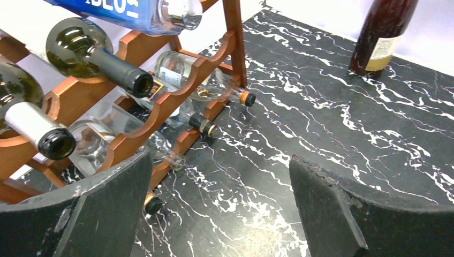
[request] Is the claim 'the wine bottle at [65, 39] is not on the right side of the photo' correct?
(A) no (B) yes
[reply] B
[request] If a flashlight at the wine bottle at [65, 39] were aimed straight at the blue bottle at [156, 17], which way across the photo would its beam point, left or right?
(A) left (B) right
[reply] B
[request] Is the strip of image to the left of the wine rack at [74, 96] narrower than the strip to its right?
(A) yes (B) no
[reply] A
